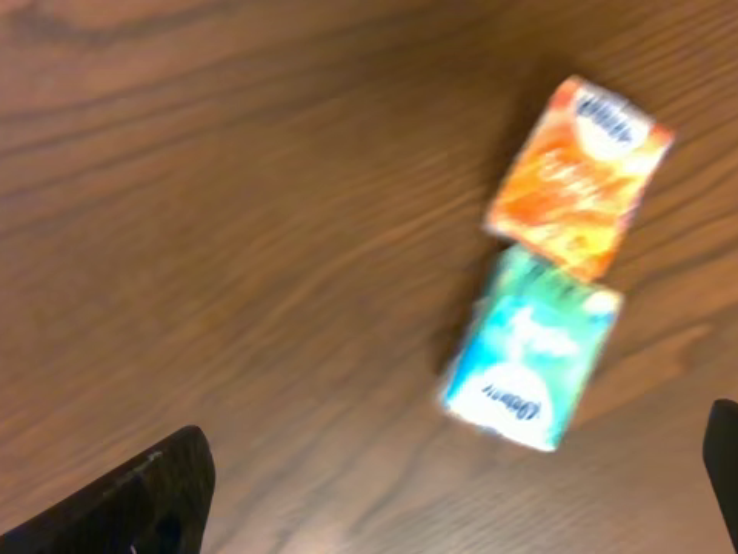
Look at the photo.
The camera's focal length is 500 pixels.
Question: In this wrist camera shot, should the teal packet seen at (545, 317) be moved to the right or to the left to line up with the gripper?
Answer: left

Question: Which direction, right or left, takes the gripper closer to the snack bag seen at (595, 146)?
Answer: right

Question: To be placed on the teal packet seen at (545, 317), does the snack bag seen at (595, 146) have to go down or up in the frame?
Answer: down

Question: If the gripper moves 200 millimetres forward, will its fingertips undershoot the teal packet seen at (545, 317)? (yes/no)
Answer: no

